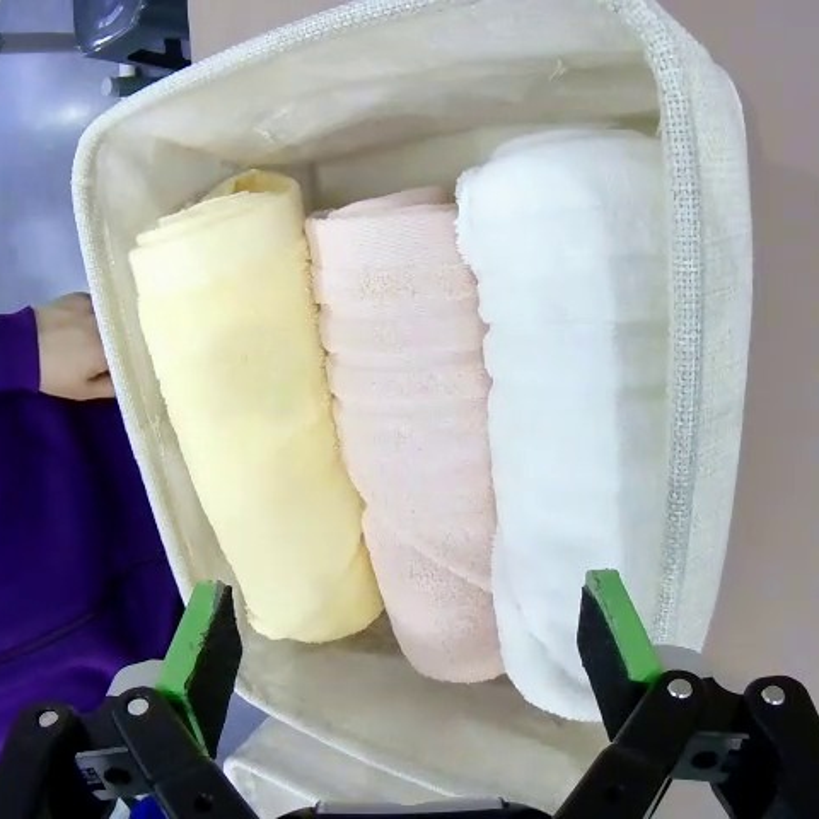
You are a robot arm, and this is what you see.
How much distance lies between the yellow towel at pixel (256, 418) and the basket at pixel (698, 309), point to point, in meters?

0.172 meters

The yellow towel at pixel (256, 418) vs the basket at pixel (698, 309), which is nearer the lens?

the basket

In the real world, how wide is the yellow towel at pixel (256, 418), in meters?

0.067 meters

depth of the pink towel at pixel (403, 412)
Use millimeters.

229 millimeters

